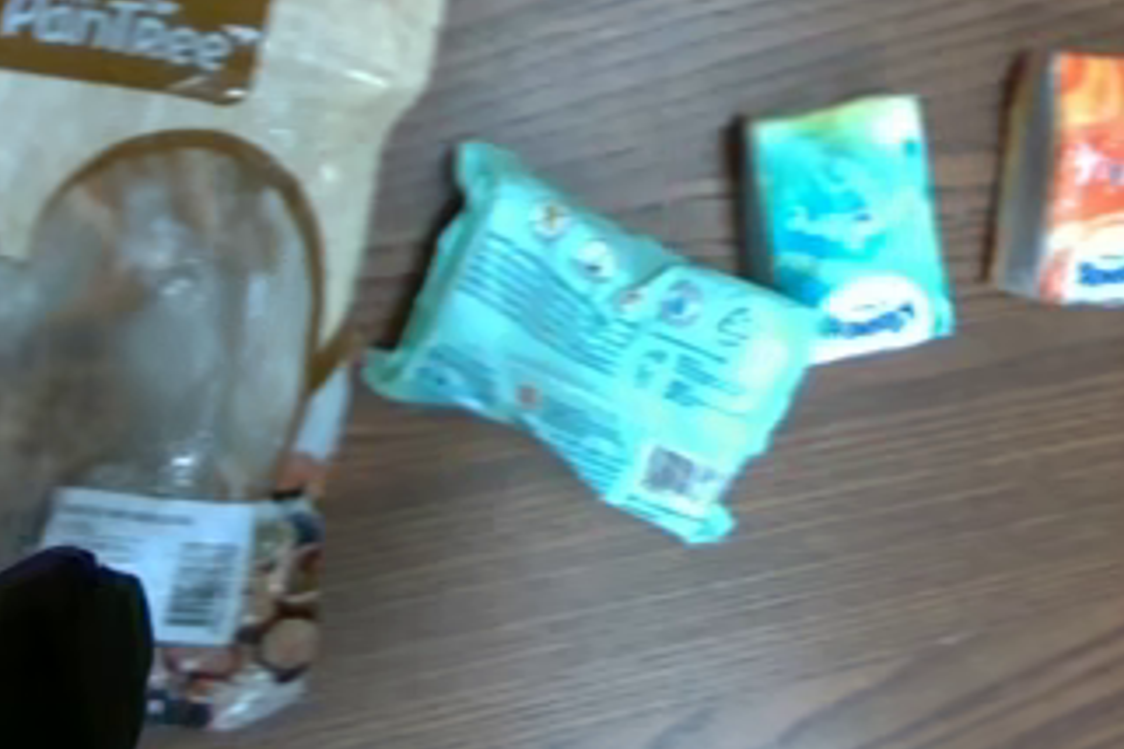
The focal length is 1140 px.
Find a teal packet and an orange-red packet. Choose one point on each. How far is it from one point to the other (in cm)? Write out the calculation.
Teal packet: pixel (586, 337), depth ≈ 31.9 cm
Orange-red packet: pixel (1087, 250), depth ≈ 34.1 cm
Gap in the image plane ≈ 15.1 cm
Depth gap = 34.1 − 31.9 = 2.2 cm
Straight-line distance = √(gap in the image plane² + depth gap²) = √(15.1² + 2.2²) = 15.3 cm
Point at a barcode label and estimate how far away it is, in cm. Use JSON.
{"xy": [166, 540], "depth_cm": 28.9}
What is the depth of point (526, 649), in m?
0.345
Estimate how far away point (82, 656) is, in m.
0.090
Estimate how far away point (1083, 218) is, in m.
0.339
